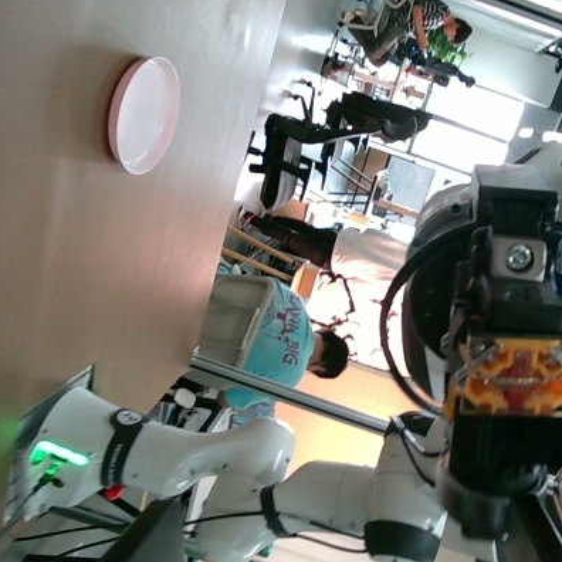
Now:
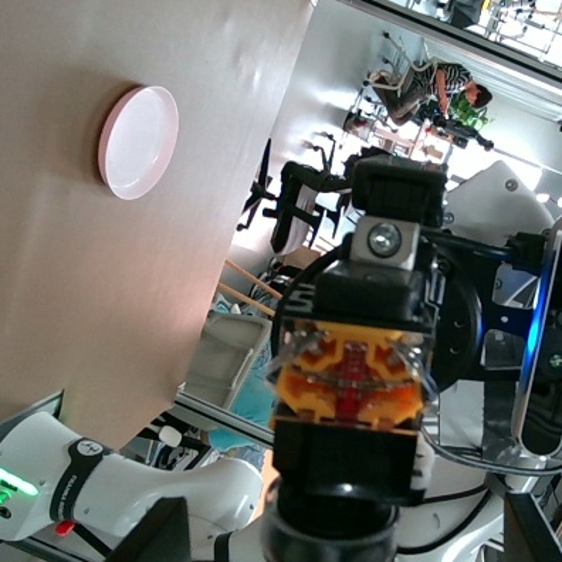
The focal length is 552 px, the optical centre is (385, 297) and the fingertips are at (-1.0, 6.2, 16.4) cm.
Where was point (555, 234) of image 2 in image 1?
out of view
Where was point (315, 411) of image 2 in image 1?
[492, 405]
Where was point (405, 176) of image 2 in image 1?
[523, 197]
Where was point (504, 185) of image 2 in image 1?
[560, 164]
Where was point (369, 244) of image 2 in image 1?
[507, 263]
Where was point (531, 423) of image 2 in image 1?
out of view
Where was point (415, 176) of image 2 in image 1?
[531, 197]
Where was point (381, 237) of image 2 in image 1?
[515, 256]
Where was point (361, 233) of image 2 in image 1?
[499, 253]
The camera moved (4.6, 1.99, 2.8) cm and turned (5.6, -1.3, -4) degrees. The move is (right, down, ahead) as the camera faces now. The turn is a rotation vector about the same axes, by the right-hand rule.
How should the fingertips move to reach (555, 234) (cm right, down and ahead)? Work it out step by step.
In image 1: out of view, so can't triangulate
Depth ≈ 21.5 cm
Right of the camera = (x - centre x) · depth / focal length = (555 - 385) · 21.5 / 552 = 6.6 cm
Down from the camera = (y - centre y) · depth / focal length = (234 - 297) · 21.5 / 552 = -2.5 cm
Offset = (right, down, depth) - fingertips = (6.6, -2.5, 21.5) - (-1.0, 6.2, 16.4) = (7.6, -8.7, 5.1) cm
If I closed now, would that point be between the fingertips? no
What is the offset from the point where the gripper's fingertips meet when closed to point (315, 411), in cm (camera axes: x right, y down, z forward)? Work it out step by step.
In image 1: (492, 405)
Lens distortion: small
Without the rotation = (492, 405) rotated by (-5.6, 1.3, 4) degrees = (498, 471)
Parallax in x = 498 - 315 = 183 px
Pixels from centre = 498 - 385 = 113 px
Depth = (focal length · move right - pixels from centre · move ahead) / parallax = (552 · 4.6 - 113 · 2.8) / 183 = (2539.2 - 316.4) / 183 = 2222.8 / 183 = 12.1 cm
Right of the camera = (x - centre x) · depth / focal length = (315 - 385) · 12.1 / 552 = -1.5 cm
Down from the camera = (y - centre y) · depth / focal length = (411 - 297) · 12.1 / 552 = 2.5 cm
Offset = (right, down, depth) - fingertips = (-1.5, 2.5, 12.1) - (-1.0, 6.2, 16.4) = (-0.5, -3.7, -4.3) cm
If I closed now, would that point be between the fingertips? no
